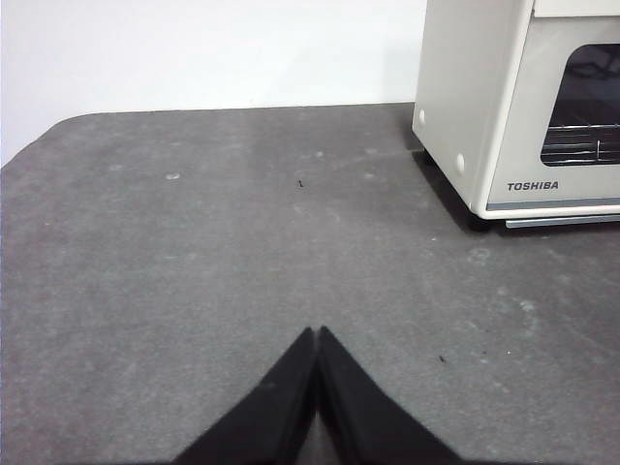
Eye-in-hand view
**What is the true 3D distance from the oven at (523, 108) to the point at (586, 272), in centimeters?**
approx. 13.7 cm

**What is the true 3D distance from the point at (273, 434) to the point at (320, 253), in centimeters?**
approx. 29.3 cm

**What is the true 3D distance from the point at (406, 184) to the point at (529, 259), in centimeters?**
approx. 15.8 cm

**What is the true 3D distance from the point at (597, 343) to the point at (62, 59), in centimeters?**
approx. 74.6 cm

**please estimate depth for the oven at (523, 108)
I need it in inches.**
approx. 12.2 in

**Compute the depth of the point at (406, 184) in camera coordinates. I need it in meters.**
approx. 0.474 m

